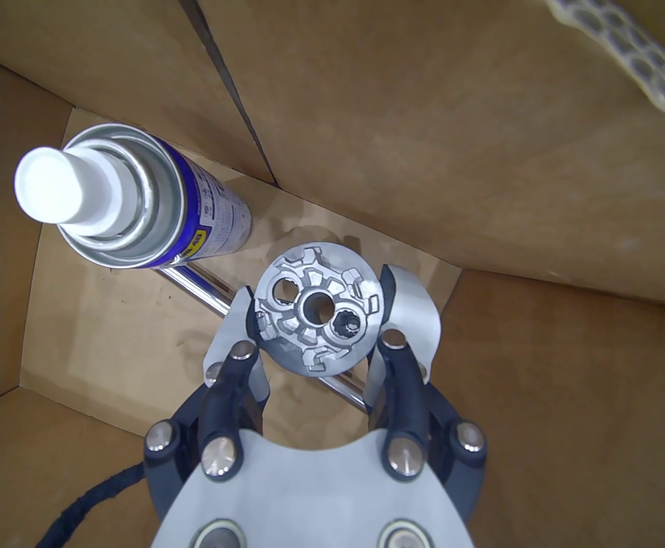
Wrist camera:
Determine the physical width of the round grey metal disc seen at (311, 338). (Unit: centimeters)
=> Roughly 5.4 centimeters.
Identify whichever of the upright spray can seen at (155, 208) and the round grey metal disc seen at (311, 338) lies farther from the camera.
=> the round grey metal disc
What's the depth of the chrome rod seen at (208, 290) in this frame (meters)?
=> 0.165 meters.
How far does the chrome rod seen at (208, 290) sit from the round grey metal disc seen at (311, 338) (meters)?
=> ~0.096 meters
